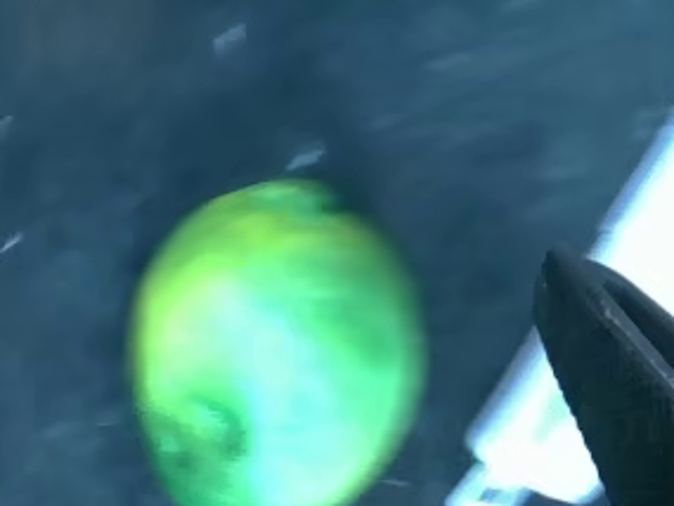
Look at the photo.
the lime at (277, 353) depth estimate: 14.8cm
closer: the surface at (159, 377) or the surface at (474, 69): the surface at (159, 377)
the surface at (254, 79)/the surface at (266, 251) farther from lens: the surface at (254, 79)
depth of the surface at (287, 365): 14.9cm
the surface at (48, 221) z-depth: 18.5cm
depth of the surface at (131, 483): 20.7cm
